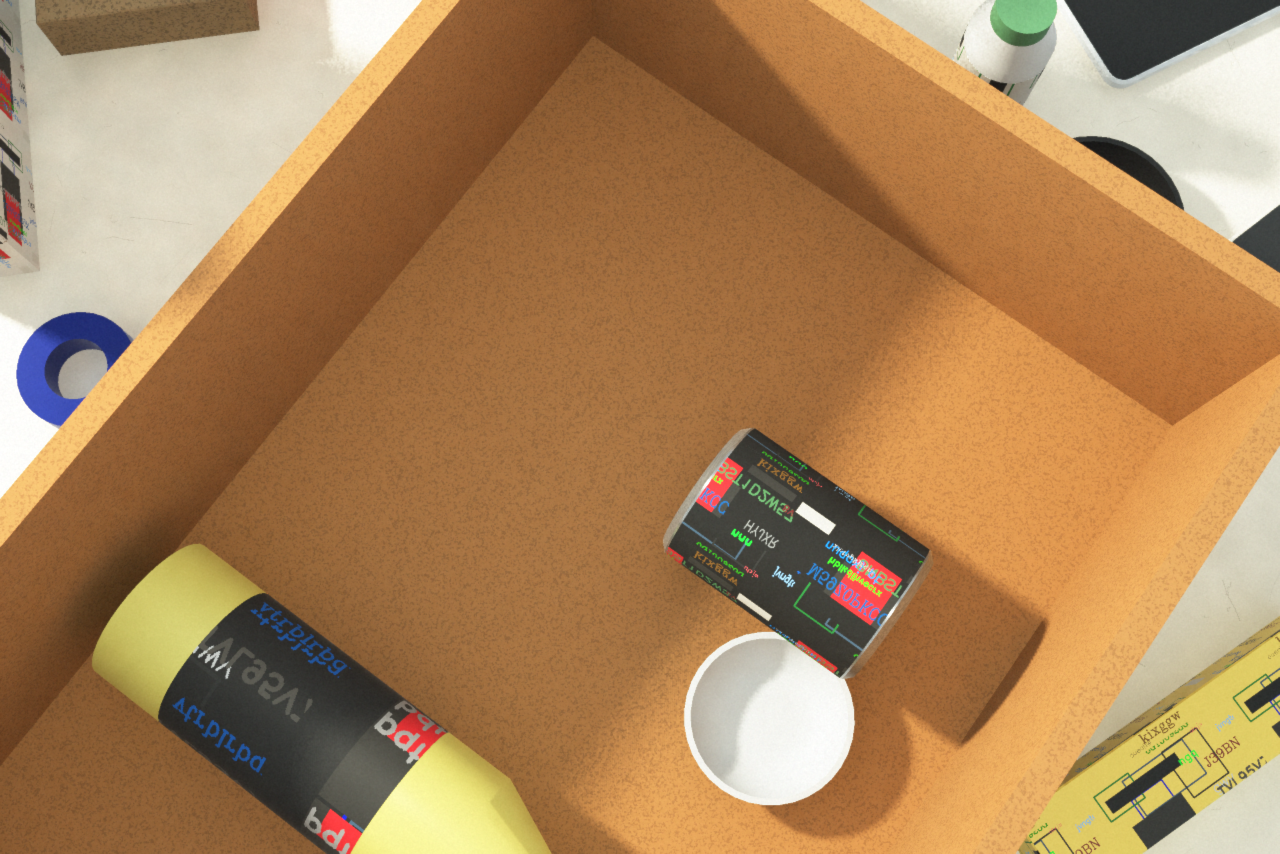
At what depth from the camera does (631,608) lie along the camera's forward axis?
755mm

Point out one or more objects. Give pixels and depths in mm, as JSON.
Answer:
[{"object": "bottle", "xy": [1009, 44], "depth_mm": 744}]

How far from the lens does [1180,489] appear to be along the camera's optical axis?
65.4 cm

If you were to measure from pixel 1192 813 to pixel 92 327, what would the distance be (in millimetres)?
590

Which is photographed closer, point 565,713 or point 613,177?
point 565,713

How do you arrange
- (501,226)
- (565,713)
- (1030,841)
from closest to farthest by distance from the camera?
(1030,841), (565,713), (501,226)

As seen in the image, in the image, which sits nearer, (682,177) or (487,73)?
(487,73)

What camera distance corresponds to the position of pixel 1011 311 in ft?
2.576

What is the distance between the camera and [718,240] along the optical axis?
801 mm

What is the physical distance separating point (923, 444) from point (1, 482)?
475 mm

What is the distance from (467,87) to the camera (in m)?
0.717

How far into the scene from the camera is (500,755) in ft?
2.421

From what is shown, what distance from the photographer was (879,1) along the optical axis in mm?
837

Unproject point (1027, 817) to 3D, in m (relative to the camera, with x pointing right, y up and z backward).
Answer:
(0.147, -0.148, -0.570)

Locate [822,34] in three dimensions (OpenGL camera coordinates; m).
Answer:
(0.081, 0.174, -0.667)

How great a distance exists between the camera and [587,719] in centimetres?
74.2

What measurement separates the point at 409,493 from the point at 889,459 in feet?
0.810

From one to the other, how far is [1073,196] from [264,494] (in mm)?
419
